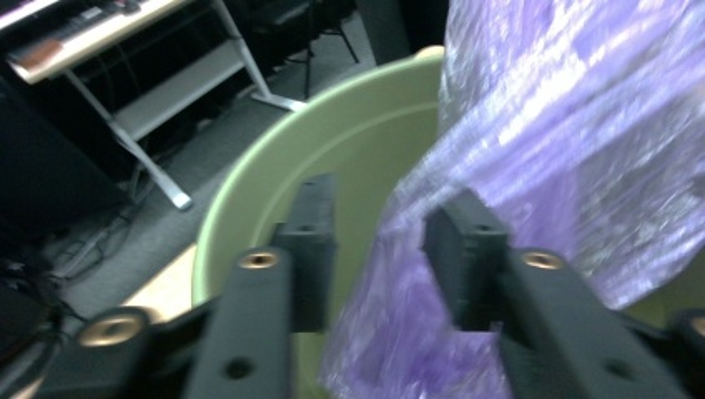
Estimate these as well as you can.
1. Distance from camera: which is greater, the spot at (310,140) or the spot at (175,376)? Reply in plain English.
Farther: the spot at (310,140)
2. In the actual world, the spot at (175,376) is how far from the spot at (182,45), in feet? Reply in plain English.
Close to 7.0 ft.
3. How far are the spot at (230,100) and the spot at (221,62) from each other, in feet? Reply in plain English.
I'd say 1.0 ft.
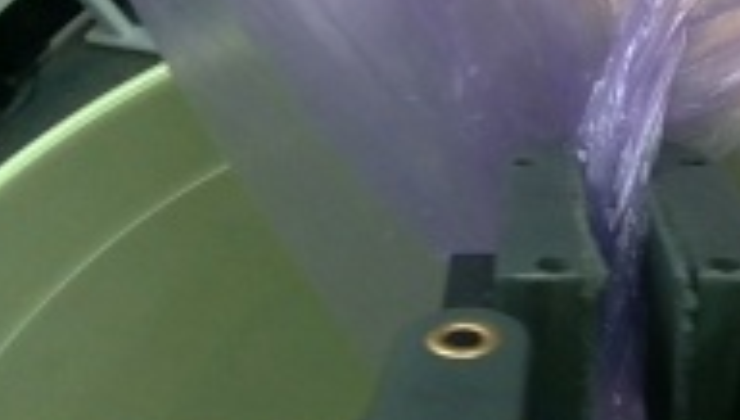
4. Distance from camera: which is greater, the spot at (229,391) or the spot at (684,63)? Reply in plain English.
Farther: the spot at (229,391)
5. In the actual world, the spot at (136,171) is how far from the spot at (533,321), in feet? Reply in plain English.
Close to 0.6 ft.
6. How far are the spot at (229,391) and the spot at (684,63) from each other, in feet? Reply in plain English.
I'd say 0.6 ft.
